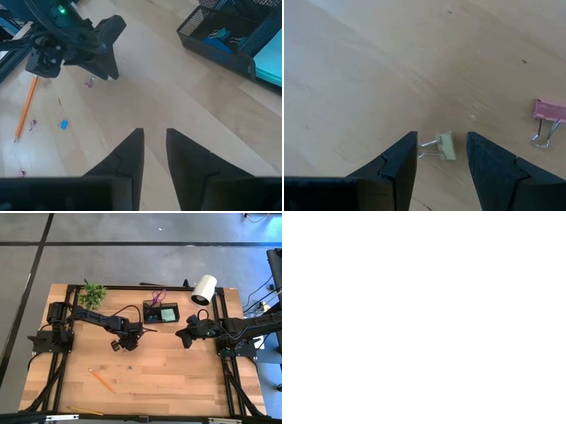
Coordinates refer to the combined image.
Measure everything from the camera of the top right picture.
sensor-to-small cream binder clip @ (x=445, y=145) distance: 4 inches.
the pink binder clip @ (x=552, y=111) sideways correction: Right 2 inches.
the pink binder clip @ (x=552, y=111) z-depth: 4 inches.
